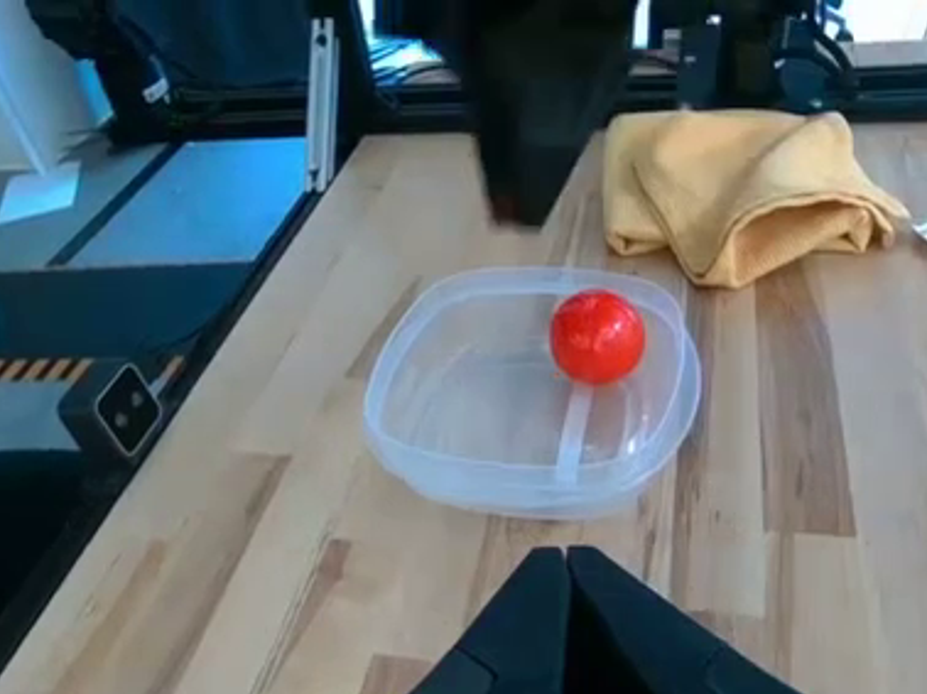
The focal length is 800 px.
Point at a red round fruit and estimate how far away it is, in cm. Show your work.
Location: (597, 322)
Edges: (550, 337), (643, 337)
Size in pixels = 643 − 550 = 93 px
Real size ≈ 5.4 cm
Depth = focal length × real size ÷ size in pixels = 800 × 5.4 ÷ 93 = 46.5 cm
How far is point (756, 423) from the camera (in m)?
0.456
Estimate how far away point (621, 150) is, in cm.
65.7
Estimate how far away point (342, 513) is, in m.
0.441
